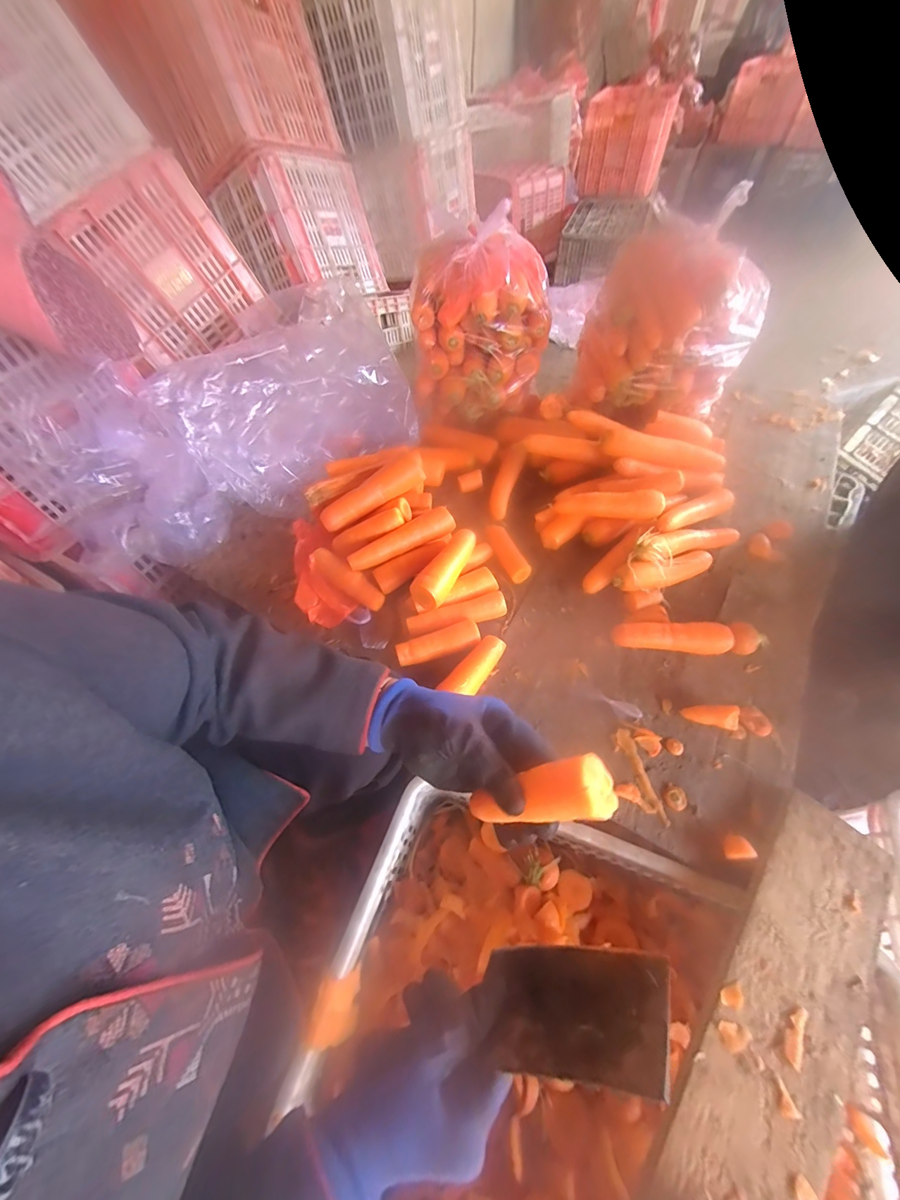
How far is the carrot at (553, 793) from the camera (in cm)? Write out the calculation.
Edges: (469, 802), (617, 796)
True size ≈ 10.5 cm
Size in the image = √((617 - 469)² + (802 - 796)²) = 148 px
Focal length ≈ 400 px
Distance = focal length · true size / size in the image = 400 · 10.5 / 148 = 28.4 cm
